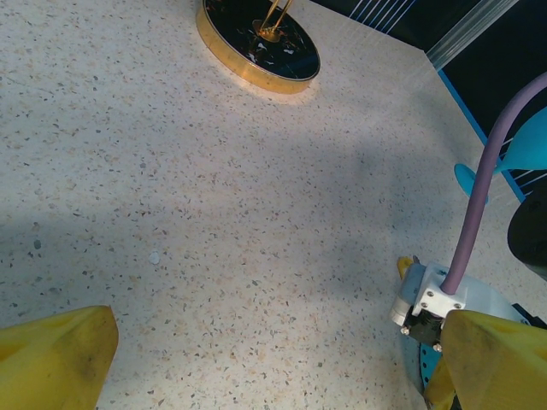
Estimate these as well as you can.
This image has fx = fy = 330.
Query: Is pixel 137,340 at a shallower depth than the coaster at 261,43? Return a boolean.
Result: True
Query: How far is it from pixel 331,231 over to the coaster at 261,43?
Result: Approximately 222 millimeters.
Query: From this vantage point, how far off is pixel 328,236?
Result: Approximately 303 millimeters.
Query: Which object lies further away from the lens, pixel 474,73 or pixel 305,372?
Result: Pixel 474,73.
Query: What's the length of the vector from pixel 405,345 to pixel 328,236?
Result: Approximately 114 millimeters.
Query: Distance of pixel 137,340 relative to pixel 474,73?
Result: Approximately 828 millimeters.
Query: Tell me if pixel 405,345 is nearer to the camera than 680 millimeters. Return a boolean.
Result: True
